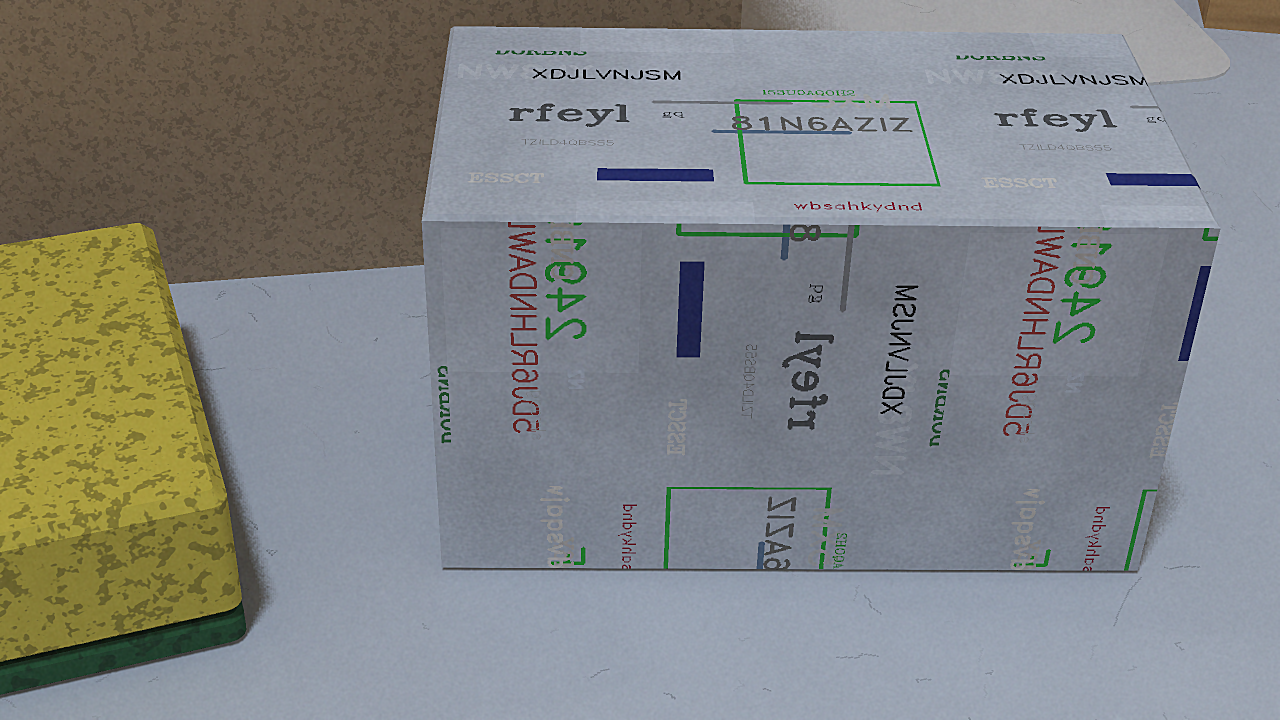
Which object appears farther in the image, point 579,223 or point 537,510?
point 537,510

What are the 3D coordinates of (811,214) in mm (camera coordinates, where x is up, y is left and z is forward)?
(22, -26, 280)

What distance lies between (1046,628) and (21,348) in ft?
0.590

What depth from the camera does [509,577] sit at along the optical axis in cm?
31.8

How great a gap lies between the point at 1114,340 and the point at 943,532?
0.046m

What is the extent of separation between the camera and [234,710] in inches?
11.51

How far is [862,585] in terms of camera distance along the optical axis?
319mm

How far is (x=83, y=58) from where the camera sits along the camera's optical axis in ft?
1.168

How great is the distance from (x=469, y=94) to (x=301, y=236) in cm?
9.2

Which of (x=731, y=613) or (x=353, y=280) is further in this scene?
(x=353, y=280)

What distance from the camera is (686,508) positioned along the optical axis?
31.2 centimetres

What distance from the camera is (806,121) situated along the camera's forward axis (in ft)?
0.994

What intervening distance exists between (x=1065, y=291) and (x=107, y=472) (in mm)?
152

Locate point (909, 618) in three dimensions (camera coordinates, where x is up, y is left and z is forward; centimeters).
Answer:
(-4.4, -4.5, 31.2)

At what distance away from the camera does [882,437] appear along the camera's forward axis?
30.3cm

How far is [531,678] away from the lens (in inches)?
11.78
